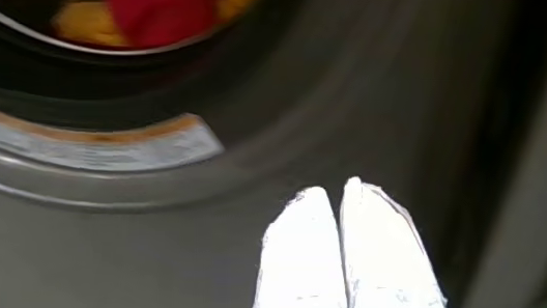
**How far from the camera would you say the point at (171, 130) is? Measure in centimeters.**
Approx. 55.5 cm.

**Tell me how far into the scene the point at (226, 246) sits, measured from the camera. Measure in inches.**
Approx. 23.3 in.

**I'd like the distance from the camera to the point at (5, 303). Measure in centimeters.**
Approx. 74.5 cm.

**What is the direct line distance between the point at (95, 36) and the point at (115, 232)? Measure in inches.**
Approx. 8.3 in.

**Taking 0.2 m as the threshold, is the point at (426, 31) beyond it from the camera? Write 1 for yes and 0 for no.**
1

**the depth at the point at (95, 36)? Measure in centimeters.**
Approx. 69.7 cm.

